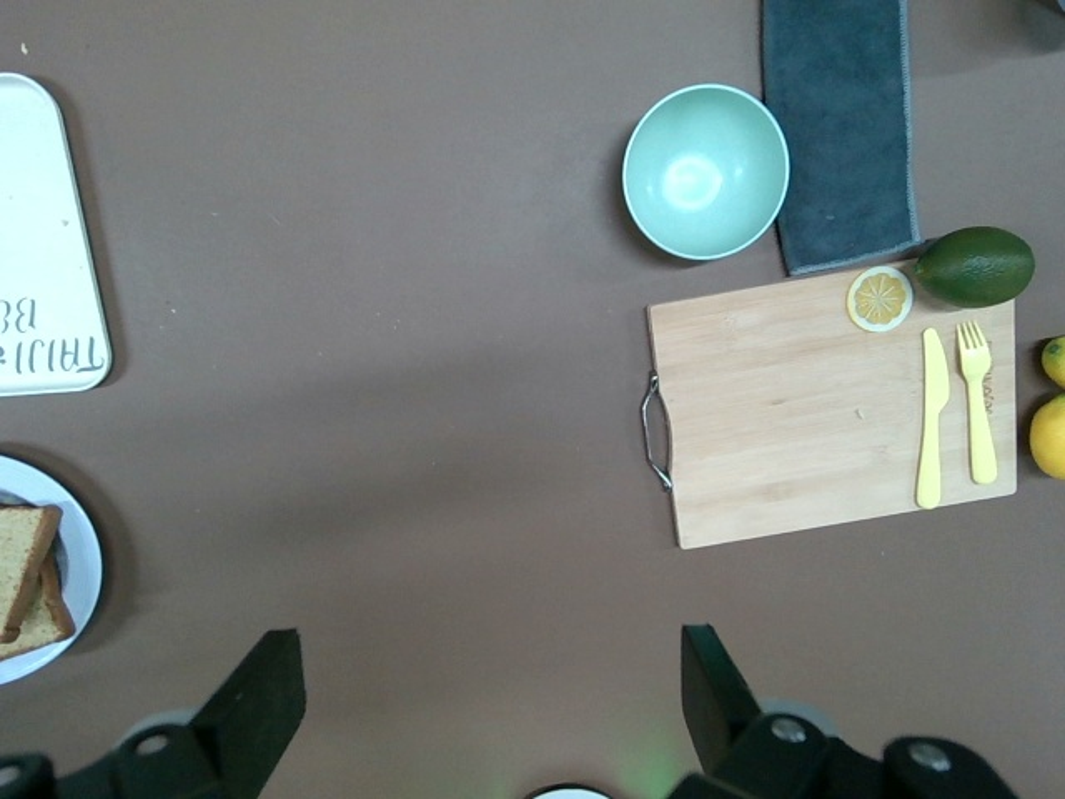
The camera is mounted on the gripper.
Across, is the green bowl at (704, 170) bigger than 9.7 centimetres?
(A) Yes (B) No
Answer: A
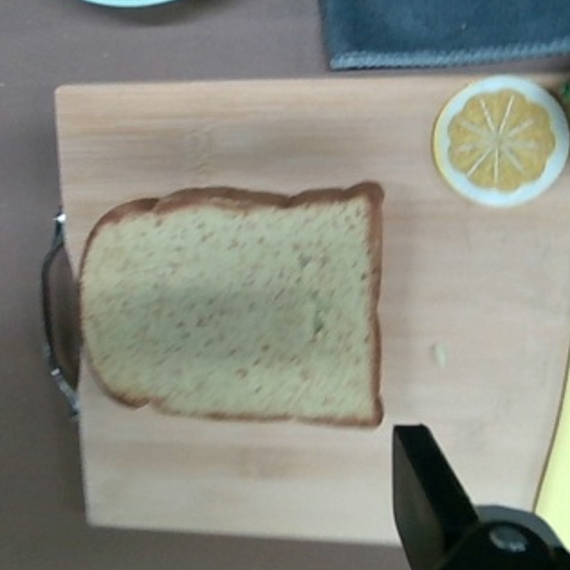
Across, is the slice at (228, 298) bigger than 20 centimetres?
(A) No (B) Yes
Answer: A
